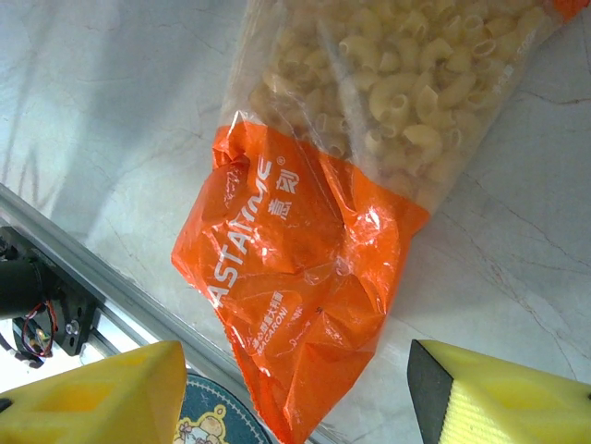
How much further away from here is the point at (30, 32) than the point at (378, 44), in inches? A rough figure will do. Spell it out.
ten inches
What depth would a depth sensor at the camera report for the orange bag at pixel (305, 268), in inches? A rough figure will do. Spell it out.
nine inches
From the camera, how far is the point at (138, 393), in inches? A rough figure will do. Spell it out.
three inches
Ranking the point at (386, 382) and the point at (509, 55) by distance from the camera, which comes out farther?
the point at (386, 382)
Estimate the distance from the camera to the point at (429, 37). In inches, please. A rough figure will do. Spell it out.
seven inches
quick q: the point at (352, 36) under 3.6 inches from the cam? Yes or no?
no
